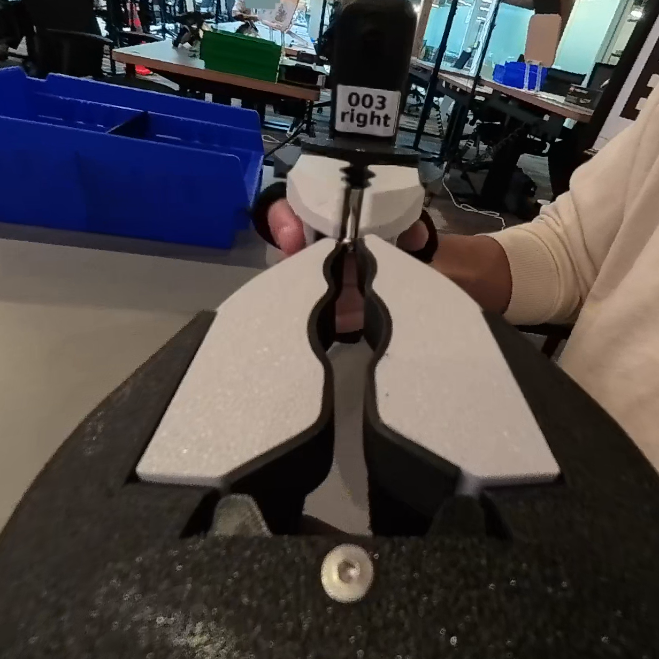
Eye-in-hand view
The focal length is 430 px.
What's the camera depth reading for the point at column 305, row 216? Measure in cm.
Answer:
16.6
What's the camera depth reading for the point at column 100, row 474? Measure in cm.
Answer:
6.9
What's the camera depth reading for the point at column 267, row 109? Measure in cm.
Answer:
325.4
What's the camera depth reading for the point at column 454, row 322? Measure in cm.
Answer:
9.1
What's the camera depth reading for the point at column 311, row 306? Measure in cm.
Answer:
9.7
